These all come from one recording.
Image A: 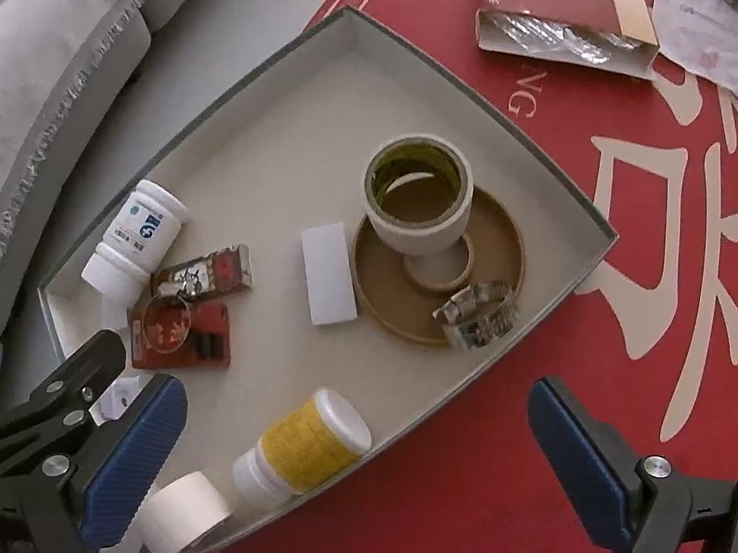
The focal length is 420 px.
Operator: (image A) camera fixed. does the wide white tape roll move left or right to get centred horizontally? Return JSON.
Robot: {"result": "right"}
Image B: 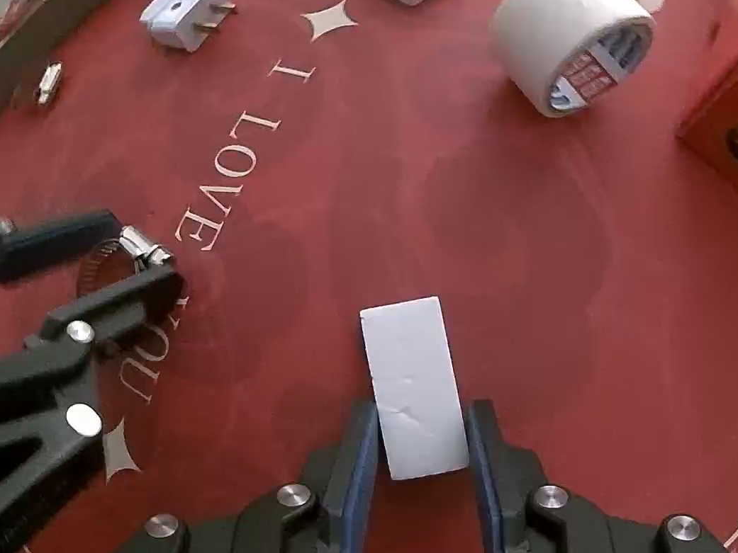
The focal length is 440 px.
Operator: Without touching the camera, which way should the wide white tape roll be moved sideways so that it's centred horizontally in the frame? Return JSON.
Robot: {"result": "left"}
